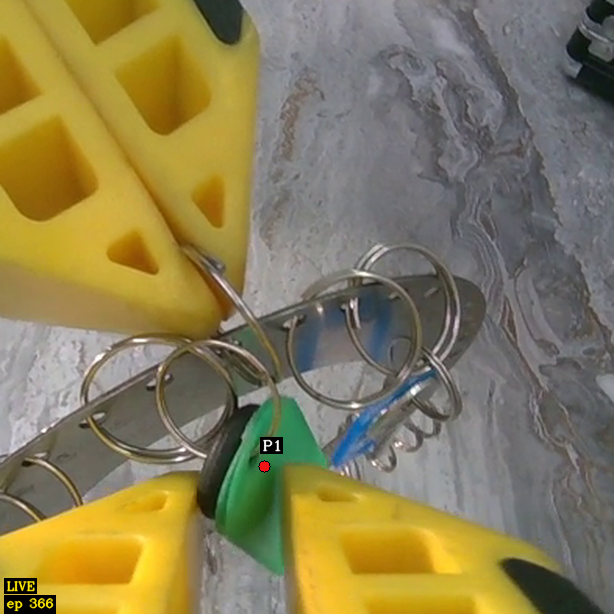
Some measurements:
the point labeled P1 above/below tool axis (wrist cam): Up: 0.2 cm
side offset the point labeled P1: Right: 0.3 cm
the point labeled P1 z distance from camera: 9.6 cm
